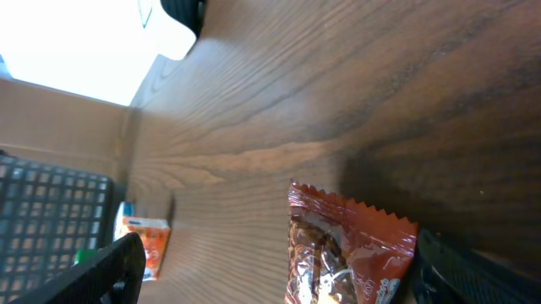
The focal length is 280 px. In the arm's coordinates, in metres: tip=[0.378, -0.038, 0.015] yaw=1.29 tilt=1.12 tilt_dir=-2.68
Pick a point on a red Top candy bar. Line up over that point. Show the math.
Red Top candy bar: at (351, 252)
Where the gripper would land: (300, 250)
Gap right in the picture ≈ 0.016 m
Gap up in the picture ≈ -0.001 m
Picture right, in the arm's axes = (cos(yaw), sin(yaw)) = (cos(1.29), sin(1.29)) = (0.277, 0.961)
Picture up, in the arm's axes = (-sin(yaw), cos(yaw)) = (-0.961, 0.277)
Move = gap right · picture right + gap up · picture up = 0.016 · (0.277, 0.961) + (-0.001) · (-0.961, 0.277) = (0.005, 0.015) m
Target = tip + move = (0.378, -0.038) + (0.005, 0.015) = (0.383, -0.023) m
Length of the move = √(0.005² + 0.015²) = 0.016 m
Lined up already (within 0.02 m)? 0.016 < 0.02, so yes
